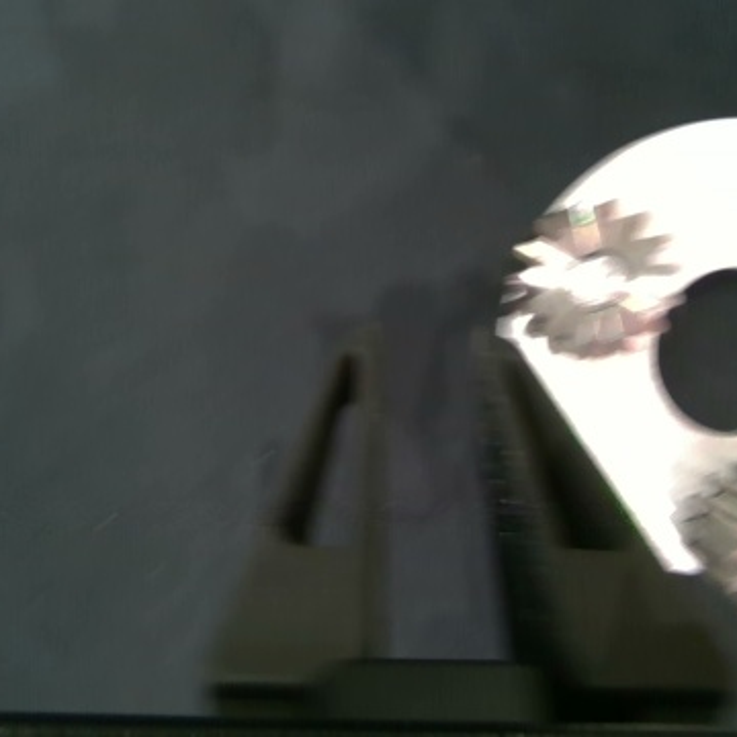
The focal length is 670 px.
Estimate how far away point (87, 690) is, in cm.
21.7
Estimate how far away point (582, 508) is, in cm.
8.9
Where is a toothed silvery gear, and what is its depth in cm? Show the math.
Position in the image: (584, 299)
Edges: (510, 296), (663, 266)
Size in pixels = sqrt((663 - 510)^2 + (296 - 266)^2) = 156 px
Actual size ≈ 4.4 cm
Depth = focal length * actual size / size in pixels = 670 * 4.4 / 156 = 18.9 cm
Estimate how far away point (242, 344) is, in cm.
20.5
